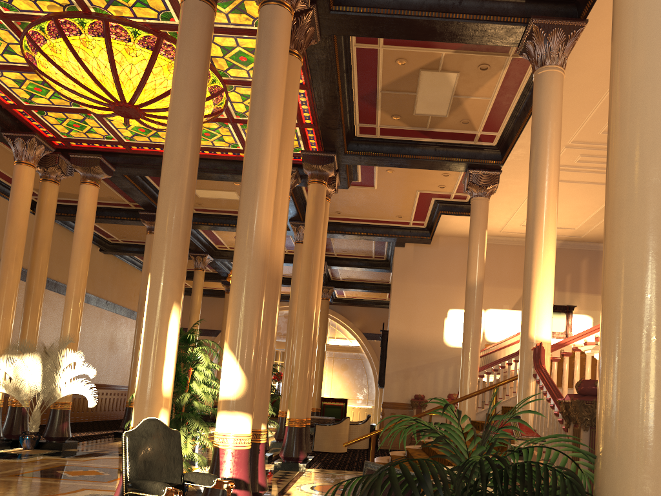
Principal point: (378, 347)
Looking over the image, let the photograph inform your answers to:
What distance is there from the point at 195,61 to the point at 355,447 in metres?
11.0

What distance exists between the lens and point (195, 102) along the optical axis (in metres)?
5.76

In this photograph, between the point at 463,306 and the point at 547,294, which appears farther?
the point at 463,306

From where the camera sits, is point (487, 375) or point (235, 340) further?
point (487, 375)

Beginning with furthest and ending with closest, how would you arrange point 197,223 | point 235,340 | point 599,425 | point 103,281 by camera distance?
point 103,281 > point 197,223 > point 235,340 > point 599,425

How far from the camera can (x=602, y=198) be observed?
13.0m

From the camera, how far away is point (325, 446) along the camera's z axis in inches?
540

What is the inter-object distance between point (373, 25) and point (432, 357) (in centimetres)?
1044

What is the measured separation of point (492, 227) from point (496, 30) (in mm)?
8850

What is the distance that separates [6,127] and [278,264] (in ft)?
25.2

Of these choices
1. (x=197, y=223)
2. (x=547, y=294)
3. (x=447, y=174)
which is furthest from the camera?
(x=197, y=223)

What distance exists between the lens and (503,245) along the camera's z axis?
16.4 metres

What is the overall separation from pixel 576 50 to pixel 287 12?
421 centimetres

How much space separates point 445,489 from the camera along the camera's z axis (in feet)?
6.55

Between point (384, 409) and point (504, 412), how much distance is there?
6.12 metres

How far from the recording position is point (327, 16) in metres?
6.78

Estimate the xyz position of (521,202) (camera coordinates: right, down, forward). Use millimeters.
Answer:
(3501, -3509, 13535)

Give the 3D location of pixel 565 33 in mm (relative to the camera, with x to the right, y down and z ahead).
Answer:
(2193, -3689, 6593)

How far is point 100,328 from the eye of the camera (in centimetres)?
1999

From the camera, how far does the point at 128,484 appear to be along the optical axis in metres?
3.74

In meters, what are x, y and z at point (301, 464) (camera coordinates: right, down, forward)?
(-1.28, 2.07, 9.97)

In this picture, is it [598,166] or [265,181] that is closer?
[265,181]

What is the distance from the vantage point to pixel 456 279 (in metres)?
16.5
